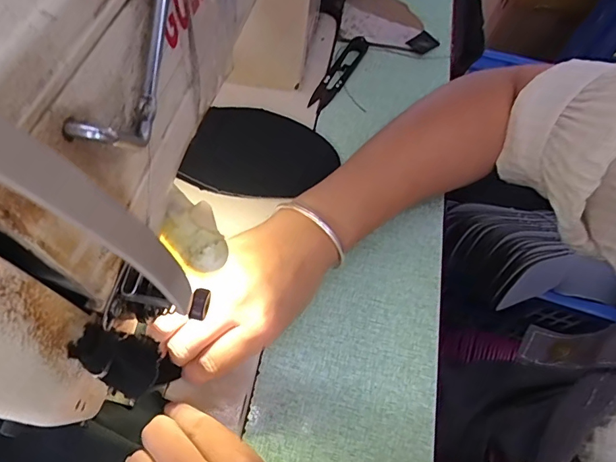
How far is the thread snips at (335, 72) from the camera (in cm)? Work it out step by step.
Edges: (365, 39), (316, 112)
Actual span ≈ 8.3 cm
Span in pixels = √((365 − 316)² + (112 − 39)²) = 88 px
Focal length ≈ 430 px
Distance = focal length × actual span / span in pixels = 430 × 8.3 / 88 = 40.6 cm
